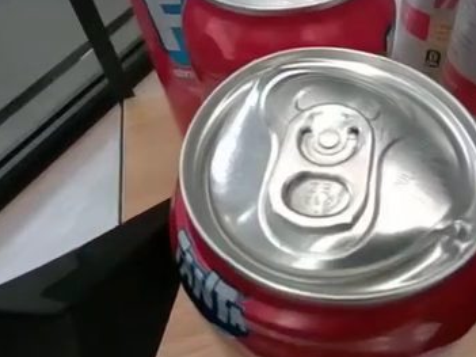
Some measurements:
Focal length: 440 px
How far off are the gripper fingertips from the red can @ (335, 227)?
0.040 metres.
